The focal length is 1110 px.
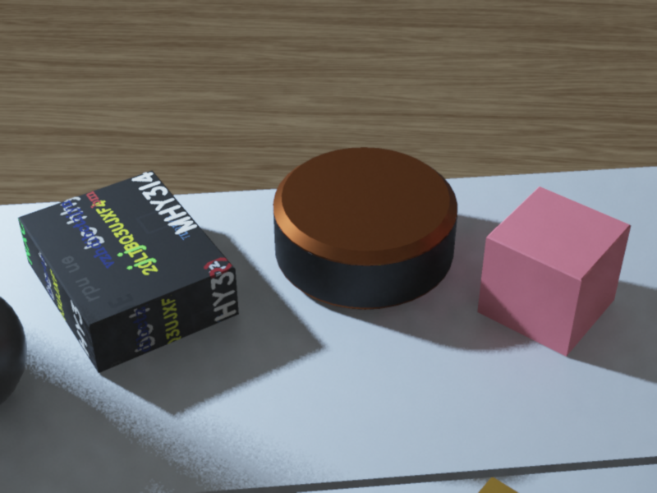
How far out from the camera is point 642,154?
2.59m

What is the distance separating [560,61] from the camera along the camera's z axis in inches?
114.35

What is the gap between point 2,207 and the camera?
557 mm

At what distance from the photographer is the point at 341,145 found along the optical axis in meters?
2.62

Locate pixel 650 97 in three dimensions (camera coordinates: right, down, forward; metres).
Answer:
(0.808, -0.373, 2.772)

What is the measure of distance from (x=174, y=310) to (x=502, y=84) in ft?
8.01

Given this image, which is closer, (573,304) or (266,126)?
(573,304)

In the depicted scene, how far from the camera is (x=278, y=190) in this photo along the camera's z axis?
0.51 m

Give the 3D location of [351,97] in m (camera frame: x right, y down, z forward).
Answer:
(0.057, -0.374, 2.775)

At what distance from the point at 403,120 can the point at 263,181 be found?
41.3 centimetres

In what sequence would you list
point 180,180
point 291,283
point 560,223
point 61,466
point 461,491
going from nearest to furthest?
point 61,466 → point 560,223 → point 291,283 → point 461,491 → point 180,180

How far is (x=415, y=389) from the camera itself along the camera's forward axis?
463 mm

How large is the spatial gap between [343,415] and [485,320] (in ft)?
0.28

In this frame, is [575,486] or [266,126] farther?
[266,126]

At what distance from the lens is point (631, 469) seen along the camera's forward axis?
0.72m

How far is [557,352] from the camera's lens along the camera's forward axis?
1.574ft

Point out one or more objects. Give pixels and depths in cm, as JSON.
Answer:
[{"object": "can", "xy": [365, 228], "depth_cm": 48.9}]

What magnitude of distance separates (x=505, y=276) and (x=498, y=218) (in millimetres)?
80
